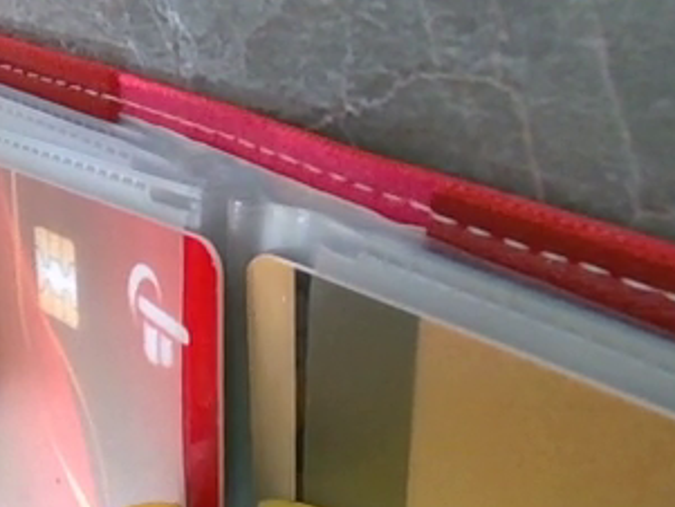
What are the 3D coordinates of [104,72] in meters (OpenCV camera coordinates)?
(-0.026, -0.020, 0.095)

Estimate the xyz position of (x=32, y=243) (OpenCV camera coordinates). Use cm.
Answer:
(-3.8, -0.1, 10.5)

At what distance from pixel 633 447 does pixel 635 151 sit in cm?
2.1

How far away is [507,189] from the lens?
0.237 feet

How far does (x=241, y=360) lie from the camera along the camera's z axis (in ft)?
0.29

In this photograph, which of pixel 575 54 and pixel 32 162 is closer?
pixel 575 54

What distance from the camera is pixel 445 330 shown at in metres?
0.07

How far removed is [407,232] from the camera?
7.4 cm

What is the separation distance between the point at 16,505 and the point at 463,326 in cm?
8.3

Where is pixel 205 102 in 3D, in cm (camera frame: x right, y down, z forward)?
(-1.3, -1.5, 8.7)

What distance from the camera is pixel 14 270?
109mm

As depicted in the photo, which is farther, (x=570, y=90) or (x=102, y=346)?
(x=102, y=346)

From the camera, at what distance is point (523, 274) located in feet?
0.23

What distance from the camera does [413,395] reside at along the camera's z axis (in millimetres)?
75

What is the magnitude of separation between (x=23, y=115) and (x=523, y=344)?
0.215 ft

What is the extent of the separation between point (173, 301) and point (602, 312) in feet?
0.14

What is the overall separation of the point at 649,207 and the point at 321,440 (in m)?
0.04

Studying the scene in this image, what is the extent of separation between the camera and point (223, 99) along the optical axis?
0.09m

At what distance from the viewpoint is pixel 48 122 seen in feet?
0.32

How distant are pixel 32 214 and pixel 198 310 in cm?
3.0

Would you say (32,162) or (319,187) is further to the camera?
(32,162)
